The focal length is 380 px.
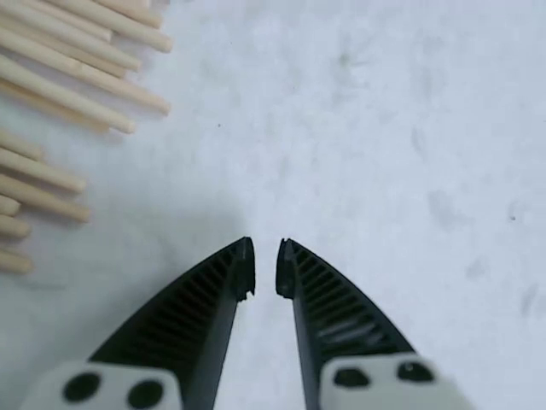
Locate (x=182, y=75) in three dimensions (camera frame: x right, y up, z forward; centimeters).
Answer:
(-4.1, 5.3, 15.9)

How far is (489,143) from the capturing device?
21.3 cm

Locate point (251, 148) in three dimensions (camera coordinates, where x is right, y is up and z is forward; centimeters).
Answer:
(-1.3, 2.5, 16.7)

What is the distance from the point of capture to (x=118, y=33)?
0.466 feet

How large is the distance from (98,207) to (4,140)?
37 mm

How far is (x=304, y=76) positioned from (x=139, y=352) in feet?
0.451

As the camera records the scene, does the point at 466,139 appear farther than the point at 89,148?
Yes

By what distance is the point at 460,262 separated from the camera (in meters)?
0.206

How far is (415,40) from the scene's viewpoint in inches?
7.89

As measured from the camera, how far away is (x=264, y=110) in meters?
0.170

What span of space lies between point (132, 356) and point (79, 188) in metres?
0.073

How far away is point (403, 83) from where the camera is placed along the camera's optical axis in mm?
197

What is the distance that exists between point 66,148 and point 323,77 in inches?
4.48

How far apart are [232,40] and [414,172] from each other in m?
0.108

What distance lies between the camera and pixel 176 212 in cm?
15.4

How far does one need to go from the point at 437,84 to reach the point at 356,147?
6.1 centimetres

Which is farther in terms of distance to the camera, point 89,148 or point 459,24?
point 459,24

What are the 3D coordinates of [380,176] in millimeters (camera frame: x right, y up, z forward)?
(48, 14, 190)

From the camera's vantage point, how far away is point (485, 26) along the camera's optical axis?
218mm

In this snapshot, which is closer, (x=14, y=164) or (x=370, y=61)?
(x=14, y=164)

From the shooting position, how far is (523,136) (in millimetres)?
223
